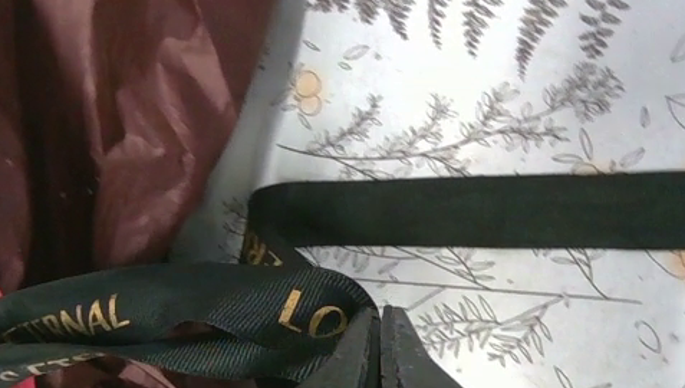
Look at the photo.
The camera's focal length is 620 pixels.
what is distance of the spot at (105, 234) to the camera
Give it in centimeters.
~21.3 centimetres.
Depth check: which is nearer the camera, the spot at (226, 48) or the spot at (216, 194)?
The spot at (226, 48).
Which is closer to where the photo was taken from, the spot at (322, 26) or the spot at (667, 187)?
The spot at (667, 187).
